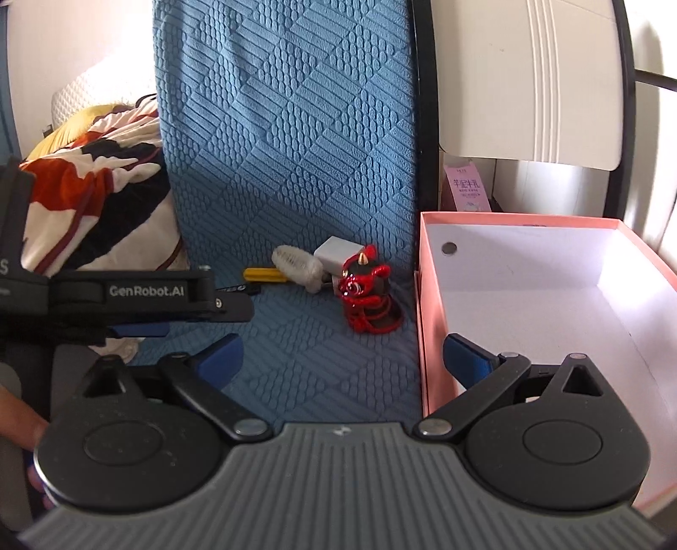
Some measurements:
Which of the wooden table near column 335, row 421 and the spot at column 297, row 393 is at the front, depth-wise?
Wooden table not visible.
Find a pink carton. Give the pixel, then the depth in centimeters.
column 466, row 188, 119.9 cm
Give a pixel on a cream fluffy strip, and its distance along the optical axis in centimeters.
No cream fluffy strip in view.
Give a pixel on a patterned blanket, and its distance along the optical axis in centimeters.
column 102, row 186, 32.7 cm
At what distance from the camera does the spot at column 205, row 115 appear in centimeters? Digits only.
35.8
